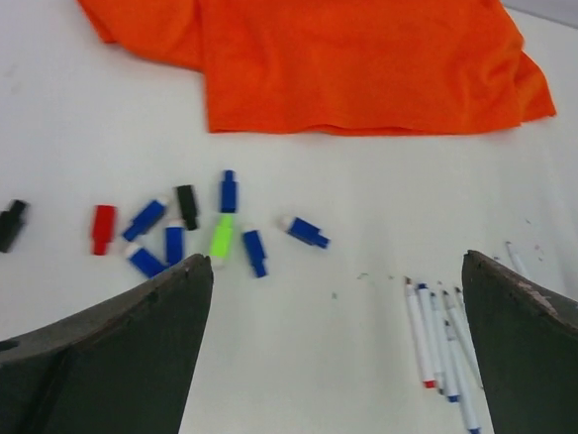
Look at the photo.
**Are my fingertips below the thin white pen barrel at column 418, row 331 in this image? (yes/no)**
no

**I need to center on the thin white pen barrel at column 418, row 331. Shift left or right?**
right

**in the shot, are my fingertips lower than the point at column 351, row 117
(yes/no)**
yes

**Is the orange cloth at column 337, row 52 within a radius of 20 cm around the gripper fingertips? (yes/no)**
no

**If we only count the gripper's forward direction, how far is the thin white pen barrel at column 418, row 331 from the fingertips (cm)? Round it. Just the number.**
6

